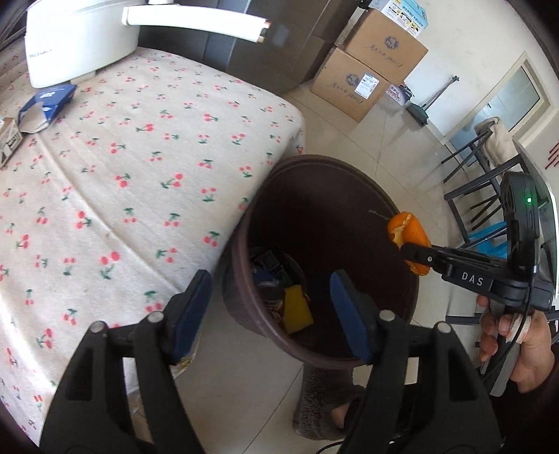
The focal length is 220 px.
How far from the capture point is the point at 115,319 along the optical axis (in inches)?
3.56

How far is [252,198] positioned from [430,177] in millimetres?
1507

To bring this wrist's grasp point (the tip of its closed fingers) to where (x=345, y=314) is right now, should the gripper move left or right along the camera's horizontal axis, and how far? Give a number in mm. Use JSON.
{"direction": "right", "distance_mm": 35}

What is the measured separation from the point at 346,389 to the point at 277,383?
0.499ft

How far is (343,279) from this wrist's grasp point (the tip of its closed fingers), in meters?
0.049

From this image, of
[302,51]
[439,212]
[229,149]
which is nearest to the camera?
[229,149]

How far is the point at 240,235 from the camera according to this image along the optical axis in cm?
17.9

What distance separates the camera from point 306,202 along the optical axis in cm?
33.8

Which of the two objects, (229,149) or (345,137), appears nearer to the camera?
(229,149)

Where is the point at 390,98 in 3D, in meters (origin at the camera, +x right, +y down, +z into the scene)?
(1.263, -1.274, 1.730)

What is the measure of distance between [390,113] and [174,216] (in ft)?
6.128

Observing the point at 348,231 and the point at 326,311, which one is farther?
the point at 326,311

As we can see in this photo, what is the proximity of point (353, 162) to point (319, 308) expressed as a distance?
618 millimetres

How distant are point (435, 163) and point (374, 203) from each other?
169.4 centimetres

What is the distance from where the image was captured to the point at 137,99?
0.182 m

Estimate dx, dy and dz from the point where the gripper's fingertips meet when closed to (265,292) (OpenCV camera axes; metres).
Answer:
(-0.008, 0.088, 0.219)

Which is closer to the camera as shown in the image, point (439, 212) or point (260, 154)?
point (260, 154)

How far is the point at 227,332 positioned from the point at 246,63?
1.951 feet

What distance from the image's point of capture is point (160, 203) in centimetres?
13.6

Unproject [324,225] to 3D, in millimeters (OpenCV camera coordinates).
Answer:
(96, 9, 375)

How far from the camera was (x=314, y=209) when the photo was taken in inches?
13.84

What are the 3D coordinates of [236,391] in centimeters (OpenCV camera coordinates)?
(-6.9, 35.5, 33.5)

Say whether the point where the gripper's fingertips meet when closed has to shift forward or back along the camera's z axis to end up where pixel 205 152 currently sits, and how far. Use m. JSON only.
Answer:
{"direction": "forward", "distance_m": 0.043}

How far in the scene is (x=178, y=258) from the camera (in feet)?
0.403

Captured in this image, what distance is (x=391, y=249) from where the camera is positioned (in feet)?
0.969

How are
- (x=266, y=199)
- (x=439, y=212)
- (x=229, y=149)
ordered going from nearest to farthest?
(x=229, y=149)
(x=266, y=199)
(x=439, y=212)

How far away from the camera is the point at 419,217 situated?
0.846 meters
